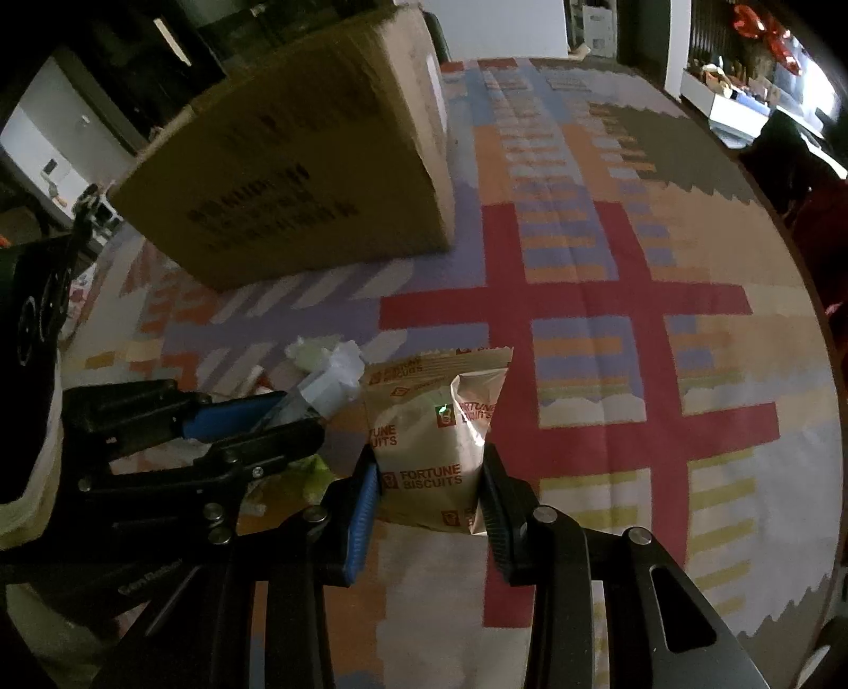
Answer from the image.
In terms of distance to the camera, between the large cardboard box at pixel 313,159 and the tan biscuit packet at pixel 428,405 the larger belongs to the large cardboard box.
The real width of the tan biscuit packet at pixel 428,405 is roughly 4.0 cm.
